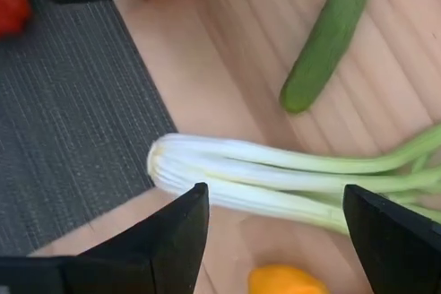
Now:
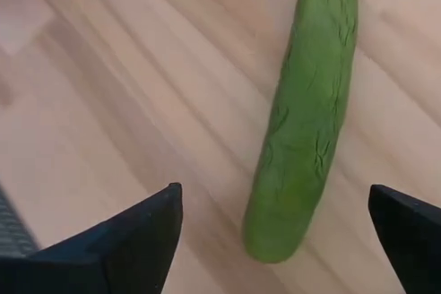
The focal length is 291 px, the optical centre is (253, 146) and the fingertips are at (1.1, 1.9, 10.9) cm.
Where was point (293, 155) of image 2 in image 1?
[318, 55]
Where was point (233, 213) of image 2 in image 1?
[275, 89]
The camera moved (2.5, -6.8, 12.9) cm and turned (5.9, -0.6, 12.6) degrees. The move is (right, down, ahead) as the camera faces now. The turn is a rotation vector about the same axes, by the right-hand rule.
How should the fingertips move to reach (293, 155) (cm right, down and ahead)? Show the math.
Same point in image 1: (318, 55)
Lens distortion: small
Without the rotation = (318, 55) rotated by (-5.9, 0.6, -12.6) degrees = (302, 75)
Shift in y = 75 - 155 = -80 px
Pixels from centre = 75 - 146 = -71 px
Depth = (focal length * move down - pixels from centre * move ahead) / shift = (291 * (-6.8) - (-71) * 12.9) / (-80) = (-1978.8 - (-915.9)) / (-80) = -1062.9 / (-80) = 13.3 cm
Right of the camera = (x - centre x) * depth / focal length = (293 - 253) * 13.3 / 291 = 1.8 cm
Down from the camera = (y - centre y) * depth / focal length = (155 - 146) * 13.3 / 291 = 0.4 cm
Offset = (right, down, depth) - fingertips = (1.8, 0.4, 13.3) - (1.1, 1.9, 10.9) = (0.7, -1.5, 2.4) cm
Between the fingers? no
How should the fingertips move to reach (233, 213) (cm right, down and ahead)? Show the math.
Same point in image 1: (275, 89)
Lens distortion: small
Without the rotation = (275, 89) rotated by (-5.9, 0.6, -12.6) degrees = (268, 116)
Shift in y = 116 - 213 = -97 px
Pixels from centre = 116 - 146 = -30 px
Depth = (focal length * move down - pixels from centre * move ahead) / shift = (291 * (-6.8) - (-30) * 12.9) / (-97) = (-1978.8 - (-387)) / (-97) = -1591.8 / (-97) = 16.4 cm
Right of the camera = (x - centre x) * depth / focal length = (233 - 253) * 16.4 / 291 = -1.1 cm
Down from the camera = (y - centre y) * depth / focal length = (213 - 146) * 16.4 / 291 = 3.8 cm
Offset = (right, down, depth) - fingertips = (-1.1, 3.8, 16.4) - (1.1, 1.9, 10.9) = (-2.2, 1.9, 5.5) cm
Between the fingers? no
